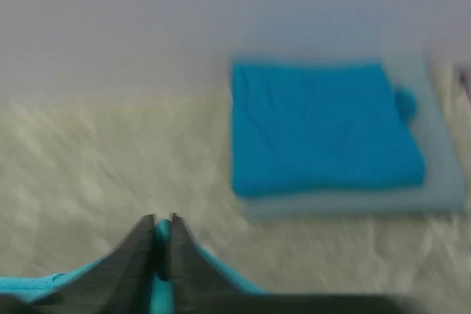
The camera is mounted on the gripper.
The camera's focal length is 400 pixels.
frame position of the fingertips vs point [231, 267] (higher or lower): higher
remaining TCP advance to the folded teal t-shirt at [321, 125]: 30.8 cm
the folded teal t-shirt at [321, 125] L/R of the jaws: right
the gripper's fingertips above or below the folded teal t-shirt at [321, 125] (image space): below
